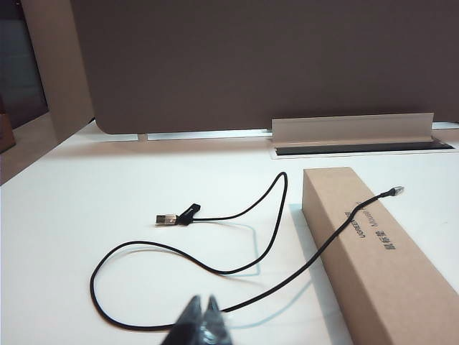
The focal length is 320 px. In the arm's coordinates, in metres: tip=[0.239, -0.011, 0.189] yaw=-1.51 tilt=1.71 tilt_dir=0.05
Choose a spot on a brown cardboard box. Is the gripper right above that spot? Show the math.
Brown cardboard box: pixel (396, 300)
Where the gripper would land: below the picture
Gap right in the picture ~ 0.118 m
Gap up in the picture ~ 0.114 m
Picture right, in the arm's axes = (cos(yaw), sin(yaw)) = (cos(-1.51), sin(-1.51)) = (0.061, -0.998)
Picture up, in the arm's axes = (-sin(yaw), cos(yaw)) = (0.998, 0.061)
Move = gap right * picture right + gap up * picture up = 0.118 * (0.061, -0.998) + 0.114 * (0.998, 0.061) = (0.121, -0.111) m
Goal = tip + move = (0.239, -0.011) + (0.121, -0.111) = (0.360, -0.122) m
Distance to move = sqrt(0.121**2 + (-0.111)**2) = 0.164 m
Lined up (within 0.02 m)? 0.164 >= 0.02, so no
